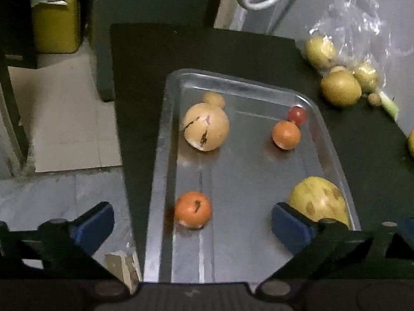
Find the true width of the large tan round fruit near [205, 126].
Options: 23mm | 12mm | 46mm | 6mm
46mm
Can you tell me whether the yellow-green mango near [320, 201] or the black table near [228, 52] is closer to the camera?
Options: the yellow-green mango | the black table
the yellow-green mango
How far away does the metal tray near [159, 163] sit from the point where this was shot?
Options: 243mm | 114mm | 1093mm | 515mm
243mm
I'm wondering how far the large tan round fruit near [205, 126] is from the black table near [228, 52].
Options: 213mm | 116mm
213mm
